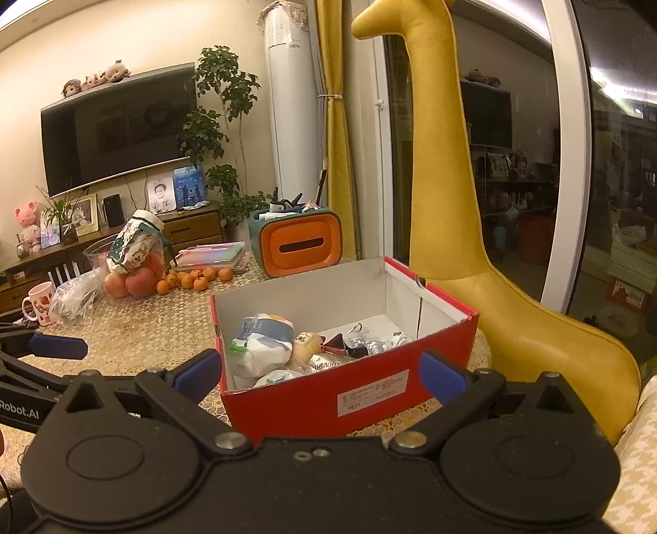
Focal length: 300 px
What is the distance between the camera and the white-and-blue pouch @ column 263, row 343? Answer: 34.3 centimetres
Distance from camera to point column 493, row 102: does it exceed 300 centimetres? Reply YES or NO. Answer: NO
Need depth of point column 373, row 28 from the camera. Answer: 50.5 centimetres
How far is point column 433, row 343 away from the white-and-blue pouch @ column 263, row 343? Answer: 18.7 centimetres
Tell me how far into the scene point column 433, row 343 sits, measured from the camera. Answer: 28.5 centimetres
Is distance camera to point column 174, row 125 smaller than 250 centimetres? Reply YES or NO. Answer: YES
